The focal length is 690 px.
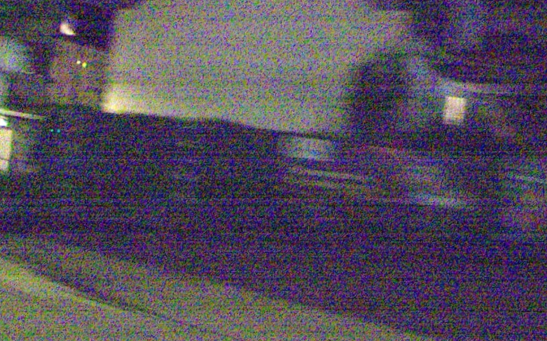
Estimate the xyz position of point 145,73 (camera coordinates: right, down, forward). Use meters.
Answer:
(-4.13, -3.00, 22.43)

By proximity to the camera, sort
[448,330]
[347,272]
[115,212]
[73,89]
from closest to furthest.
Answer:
[448,330]
[347,272]
[115,212]
[73,89]

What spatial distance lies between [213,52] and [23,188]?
9482 mm

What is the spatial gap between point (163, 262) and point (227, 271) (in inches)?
33.3

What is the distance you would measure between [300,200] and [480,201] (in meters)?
4.06

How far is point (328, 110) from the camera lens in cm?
1888

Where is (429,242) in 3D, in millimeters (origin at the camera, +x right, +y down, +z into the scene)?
(3072, 1356, 13520)

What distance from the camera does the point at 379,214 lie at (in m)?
13.5

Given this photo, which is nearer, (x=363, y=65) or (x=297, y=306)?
(x=297, y=306)

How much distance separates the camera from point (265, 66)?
2005 centimetres

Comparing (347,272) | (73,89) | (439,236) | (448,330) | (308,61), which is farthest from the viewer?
(73,89)

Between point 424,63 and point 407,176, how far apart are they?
7671 millimetres

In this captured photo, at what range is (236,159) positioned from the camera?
1288cm

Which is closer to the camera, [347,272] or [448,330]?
[448,330]

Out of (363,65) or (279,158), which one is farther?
(363,65)

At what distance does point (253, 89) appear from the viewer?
796 inches

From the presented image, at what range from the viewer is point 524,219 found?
13804mm

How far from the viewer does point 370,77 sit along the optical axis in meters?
18.2

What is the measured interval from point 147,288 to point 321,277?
8.58 feet

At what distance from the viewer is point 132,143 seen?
12.8 metres

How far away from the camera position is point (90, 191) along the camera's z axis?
12761 millimetres

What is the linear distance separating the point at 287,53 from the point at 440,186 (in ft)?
25.3

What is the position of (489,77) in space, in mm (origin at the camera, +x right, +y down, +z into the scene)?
(6503, -2687, 20708)
